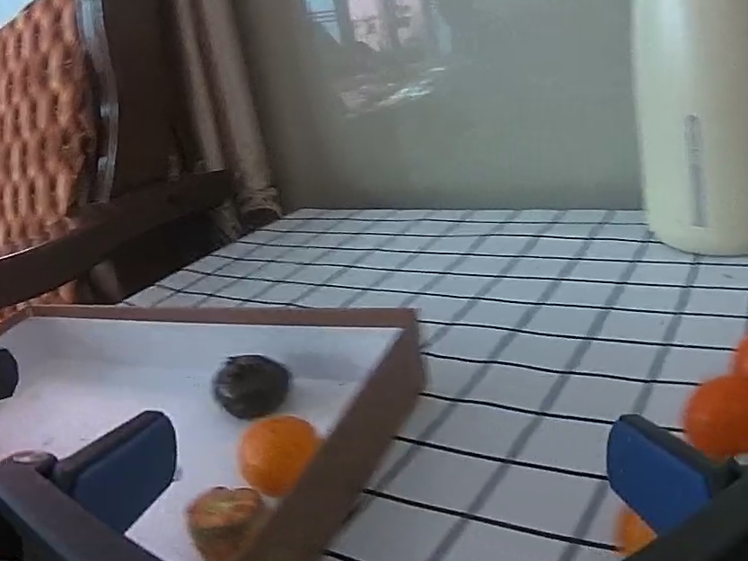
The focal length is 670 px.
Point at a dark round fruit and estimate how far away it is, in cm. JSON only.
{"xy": [252, 387], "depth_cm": 35.8}
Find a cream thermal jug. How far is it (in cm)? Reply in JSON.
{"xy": [716, 62], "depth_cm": 40.9}
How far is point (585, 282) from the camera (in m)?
0.461
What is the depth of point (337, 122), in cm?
77.7
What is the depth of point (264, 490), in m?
0.282
